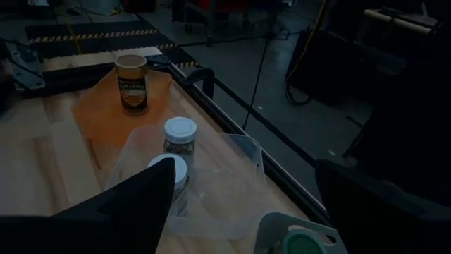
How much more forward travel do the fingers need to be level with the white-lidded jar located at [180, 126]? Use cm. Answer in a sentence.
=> The gripper's remaining advance to be level with the white-lidded jar located at [180, 126] is 20.2 cm.
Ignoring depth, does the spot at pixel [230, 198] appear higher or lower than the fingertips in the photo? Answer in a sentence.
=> The spot at pixel [230, 198] is lower in the photo.
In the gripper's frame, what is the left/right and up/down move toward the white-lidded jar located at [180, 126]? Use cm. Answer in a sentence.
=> The alignment correction needed for the white-lidded jar located at [180, 126] in the end effector's frame is 7.5 cm to the left and 5.3 cm down.
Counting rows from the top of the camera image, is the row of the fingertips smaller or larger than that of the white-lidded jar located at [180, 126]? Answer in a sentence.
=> The row number is larger for the fingertips.
